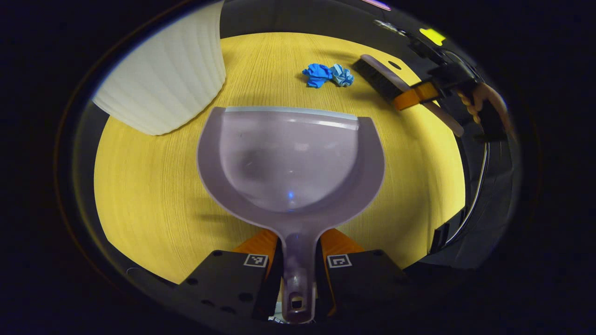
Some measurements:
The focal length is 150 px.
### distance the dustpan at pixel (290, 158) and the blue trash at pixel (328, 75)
0.163 m

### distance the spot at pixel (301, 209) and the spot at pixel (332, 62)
0.314 m

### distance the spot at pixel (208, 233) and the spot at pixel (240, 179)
0.087 m

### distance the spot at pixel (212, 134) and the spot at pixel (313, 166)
0.125 m

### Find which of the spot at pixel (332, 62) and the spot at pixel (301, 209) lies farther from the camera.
the spot at pixel (332, 62)

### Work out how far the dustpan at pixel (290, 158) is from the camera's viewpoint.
0.168 m

